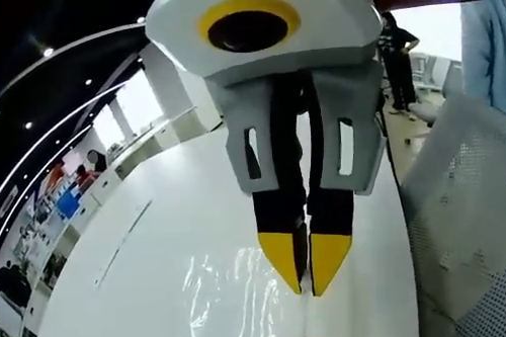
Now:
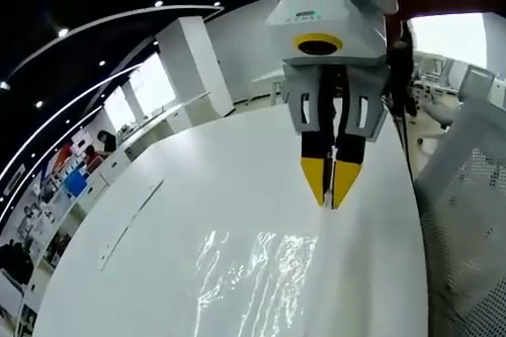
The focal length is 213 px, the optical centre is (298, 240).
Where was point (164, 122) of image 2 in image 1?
[152, 139]
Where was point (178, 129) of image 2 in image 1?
[166, 145]
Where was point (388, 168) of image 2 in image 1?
hidden
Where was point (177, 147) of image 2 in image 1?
[165, 164]
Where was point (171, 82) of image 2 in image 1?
[157, 98]
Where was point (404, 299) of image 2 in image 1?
[393, 304]
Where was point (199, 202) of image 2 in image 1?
[188, 220]
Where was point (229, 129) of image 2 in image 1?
[214, 143]
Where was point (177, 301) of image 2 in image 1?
[170, 319]
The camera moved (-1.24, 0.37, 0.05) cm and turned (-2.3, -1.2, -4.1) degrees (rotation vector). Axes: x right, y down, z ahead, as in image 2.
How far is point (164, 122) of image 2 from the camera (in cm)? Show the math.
In image 1: (152, 139)
Lens distortion: too large to triangulate
Estimated depth ≈ 226.9 cm
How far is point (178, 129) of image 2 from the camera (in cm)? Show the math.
In image 1: (166, 145)
Lens distortion: too large to triangulate
Estimated depth ≈ 248.5 cm
